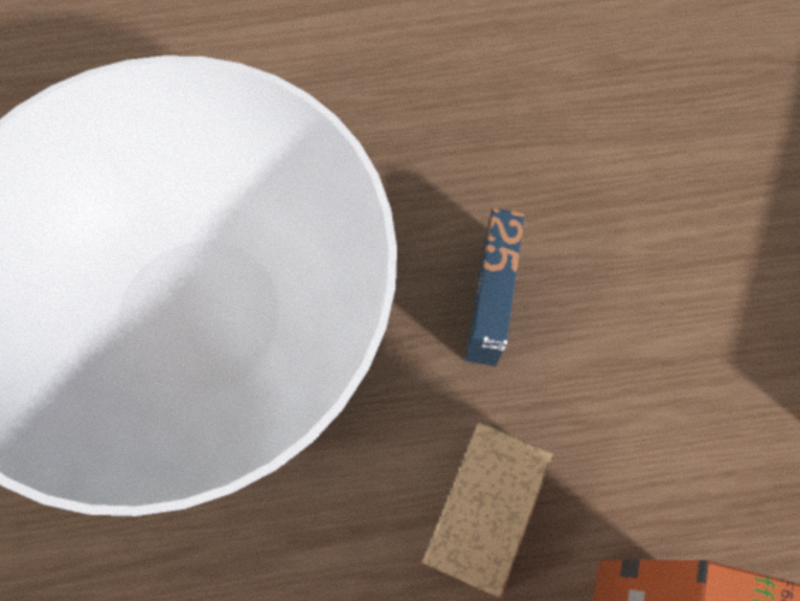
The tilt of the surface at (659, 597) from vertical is 0°.
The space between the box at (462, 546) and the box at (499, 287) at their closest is 0.031 meters.
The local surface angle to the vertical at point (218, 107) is 20°.
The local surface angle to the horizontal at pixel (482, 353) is 90°.
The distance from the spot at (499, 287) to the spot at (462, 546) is 0.107 meters.
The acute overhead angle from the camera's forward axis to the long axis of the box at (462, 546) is 25°.
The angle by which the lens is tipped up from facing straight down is 19°.
